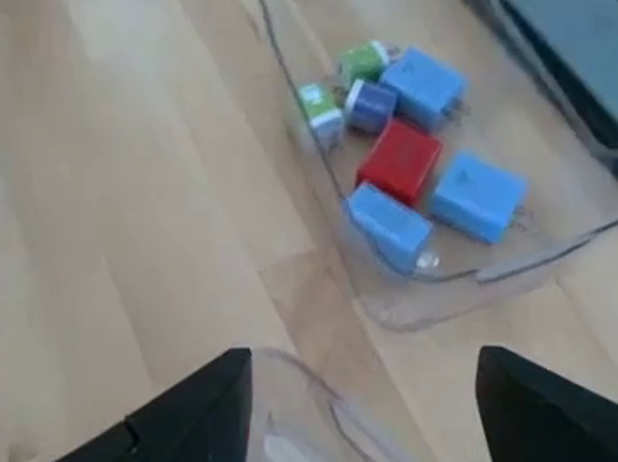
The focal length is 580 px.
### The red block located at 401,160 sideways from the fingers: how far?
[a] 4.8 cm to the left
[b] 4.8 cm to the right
[b] 4.8 cm to the right

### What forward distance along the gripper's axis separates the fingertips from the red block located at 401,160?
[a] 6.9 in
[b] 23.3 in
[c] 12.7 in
[c] 12.7 in

